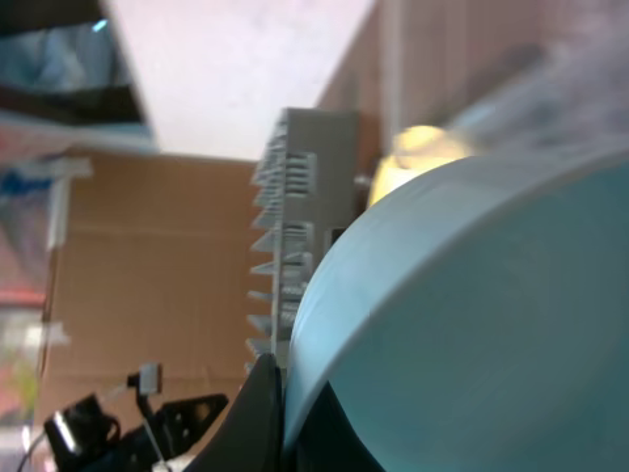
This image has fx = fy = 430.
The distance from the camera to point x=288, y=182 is 57cm.
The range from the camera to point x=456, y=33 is 36cm.
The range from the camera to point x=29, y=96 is 103cm.
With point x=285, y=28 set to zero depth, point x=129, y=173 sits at 50cm.
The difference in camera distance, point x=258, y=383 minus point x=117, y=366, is -99cm.
